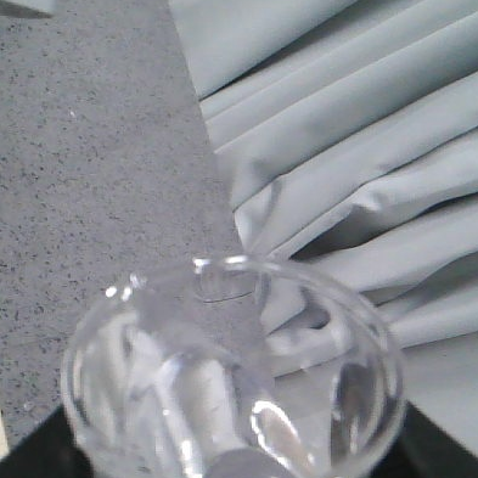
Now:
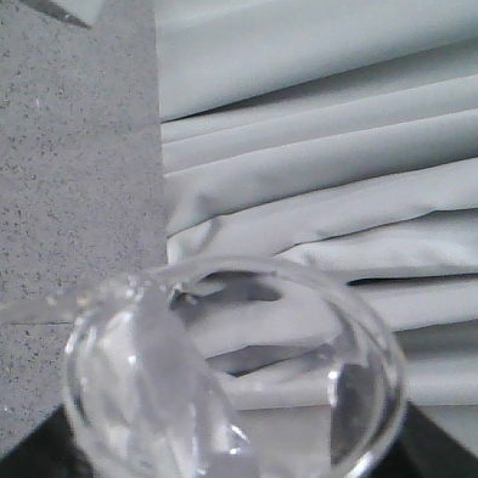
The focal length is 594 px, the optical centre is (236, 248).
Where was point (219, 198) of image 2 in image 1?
[274, 159]
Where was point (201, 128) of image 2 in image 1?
[239, 94]
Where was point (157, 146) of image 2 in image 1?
[201, 125]
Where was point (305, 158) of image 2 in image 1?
[350, 95]
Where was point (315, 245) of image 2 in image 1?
[381, 180]
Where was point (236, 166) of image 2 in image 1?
[282, 122]
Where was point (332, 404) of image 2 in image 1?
moved
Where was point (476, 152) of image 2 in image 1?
out of view
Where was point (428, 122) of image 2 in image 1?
[471, 19]
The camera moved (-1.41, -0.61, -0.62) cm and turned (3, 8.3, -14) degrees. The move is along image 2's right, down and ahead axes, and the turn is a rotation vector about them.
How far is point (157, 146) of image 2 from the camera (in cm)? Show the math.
Match in image 1: (201, 125)
Lens distortion: small
Corrected for the turn = (201, 125) rotated by (-3, -8.3, 14) degrees = (142, 140)
Shift in x = 142 − 157 = -15 px
Pixels from centre = 142 − 236 = -94 px
Depth = (focal length × move right − pixels from centre × move ahead) ÷ shift = (594 × (-1.41) − (-94) × (-0.62)) ÷ (-15) = (-837.54 − 58.28) ÷ (-15) = -895.82 ÷ (-15) = 59.7 cm
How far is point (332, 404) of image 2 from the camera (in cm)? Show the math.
Match in image 1: it moved, so can't triangulate
Estimated depth ≈ 11.5 cm
